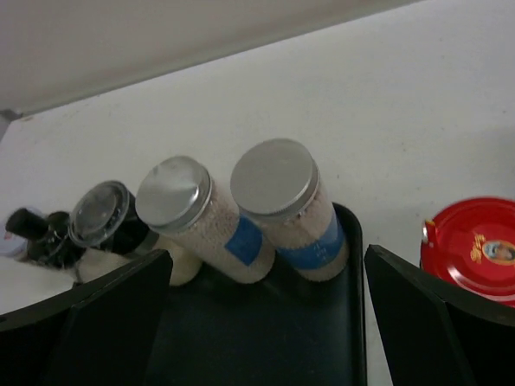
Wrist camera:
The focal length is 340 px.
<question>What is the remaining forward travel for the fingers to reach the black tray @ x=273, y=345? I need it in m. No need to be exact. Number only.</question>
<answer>0.03</answer>
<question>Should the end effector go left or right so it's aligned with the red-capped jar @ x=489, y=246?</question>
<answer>right</answer>
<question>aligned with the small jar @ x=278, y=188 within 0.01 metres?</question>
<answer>Nope</answer>
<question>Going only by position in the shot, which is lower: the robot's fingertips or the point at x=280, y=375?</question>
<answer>The point at x=280, y=375</answer>
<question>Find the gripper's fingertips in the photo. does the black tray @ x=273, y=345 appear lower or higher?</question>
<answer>Lower</answer>
